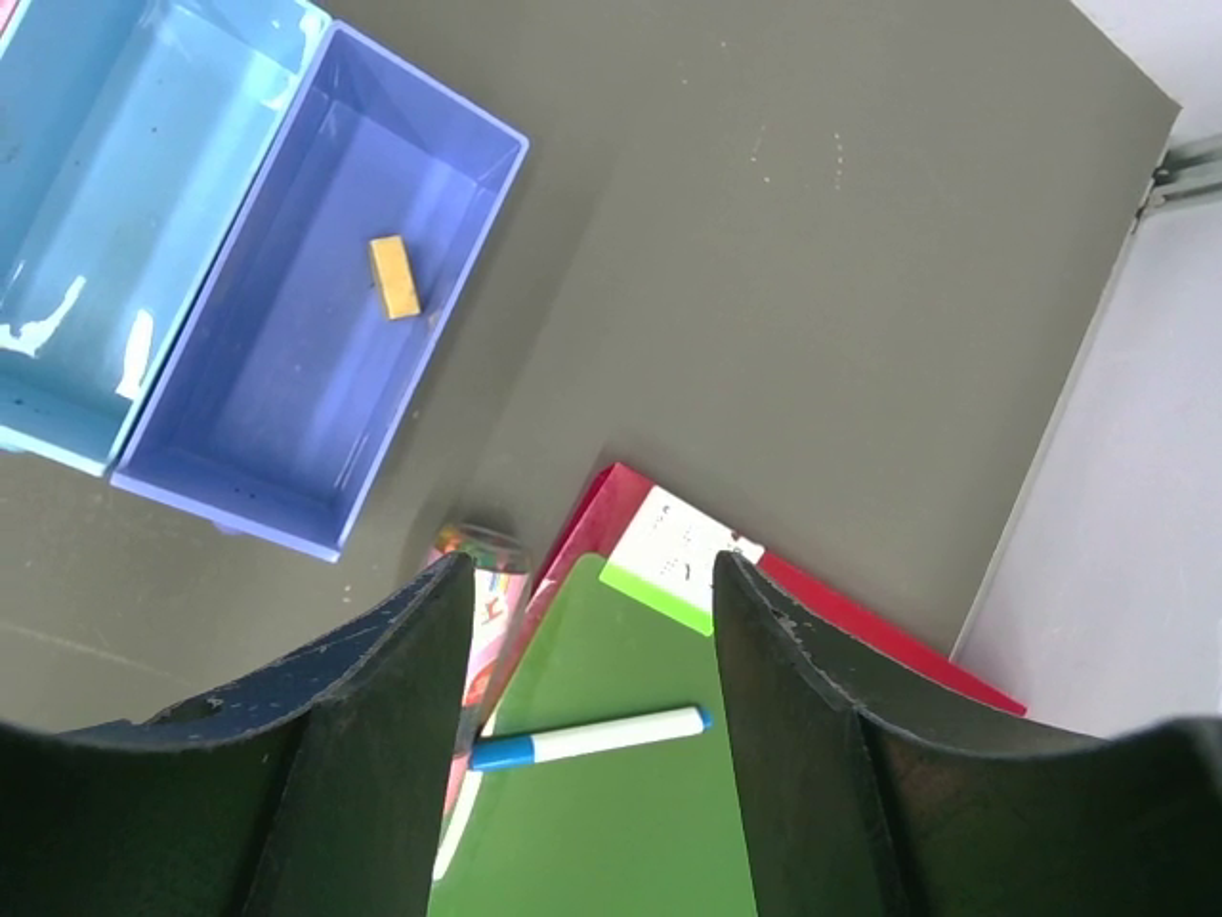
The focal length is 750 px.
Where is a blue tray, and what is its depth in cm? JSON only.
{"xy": [287, 386], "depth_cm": 31.5}
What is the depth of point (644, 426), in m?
0.37
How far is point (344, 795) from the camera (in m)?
0.07
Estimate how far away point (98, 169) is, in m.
0.28
